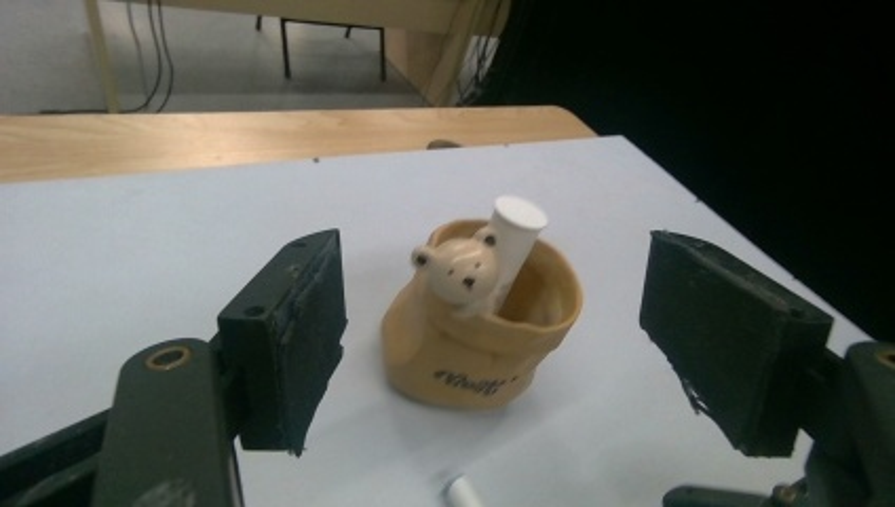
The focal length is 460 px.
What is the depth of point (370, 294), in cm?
28.1
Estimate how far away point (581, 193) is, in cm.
44.4
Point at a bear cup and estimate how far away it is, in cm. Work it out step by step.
Position in the image: (461, 358)
Edge pixels: (384, 356), (579, 308)
Apparent span = √((579 − 384)² + (356 − 308)²) = 201 px
True span ≈ 9.8 cm
Depth = focal length × true span / apparent span = 460 × 9.8 / 201 = 22.4 cm
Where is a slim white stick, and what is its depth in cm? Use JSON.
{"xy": [518, 222], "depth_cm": 20.7}
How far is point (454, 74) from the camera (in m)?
1.792
